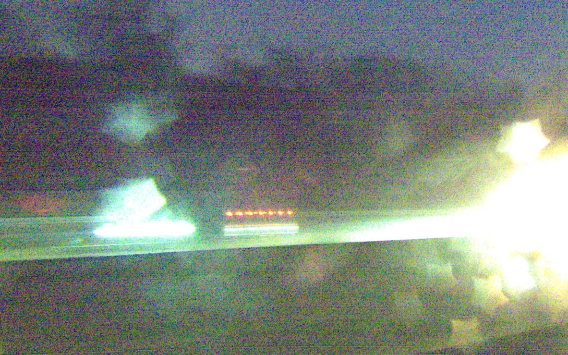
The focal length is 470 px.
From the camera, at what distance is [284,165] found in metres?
33.8

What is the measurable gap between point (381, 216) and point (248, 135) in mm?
10170

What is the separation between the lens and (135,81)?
30997mm

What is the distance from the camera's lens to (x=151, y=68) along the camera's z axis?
40949 mm

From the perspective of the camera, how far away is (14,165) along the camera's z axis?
27.7 m

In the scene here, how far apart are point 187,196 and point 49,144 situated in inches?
313

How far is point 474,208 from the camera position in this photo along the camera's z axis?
33179 mm

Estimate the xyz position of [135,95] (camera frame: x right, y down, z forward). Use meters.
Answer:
(-8.95, -4.84, 30.85)

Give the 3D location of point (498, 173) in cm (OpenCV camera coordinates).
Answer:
(2173, -39, 4536)

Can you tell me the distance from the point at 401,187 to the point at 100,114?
2306 cm

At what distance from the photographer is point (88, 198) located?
2571cm

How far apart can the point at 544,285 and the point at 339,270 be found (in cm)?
261

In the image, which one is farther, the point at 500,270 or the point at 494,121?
the point at 494,121

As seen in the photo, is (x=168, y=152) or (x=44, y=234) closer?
(x=44, y=234)

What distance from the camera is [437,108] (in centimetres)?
5170

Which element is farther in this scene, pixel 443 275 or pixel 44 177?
pixel 44 177

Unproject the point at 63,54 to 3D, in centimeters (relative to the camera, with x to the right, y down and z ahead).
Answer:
(-1636, -895, 3879)

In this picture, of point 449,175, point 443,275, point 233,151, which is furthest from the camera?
point 449,175

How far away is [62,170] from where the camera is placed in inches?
1124

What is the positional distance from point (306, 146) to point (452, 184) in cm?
1399

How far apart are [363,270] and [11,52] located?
40.2 metres

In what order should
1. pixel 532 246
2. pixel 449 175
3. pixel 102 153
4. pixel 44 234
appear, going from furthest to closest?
pixel 449 175 → pixel 102 153 → pixel 44 234 → pixel 532 246

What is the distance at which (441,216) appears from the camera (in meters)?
32.1
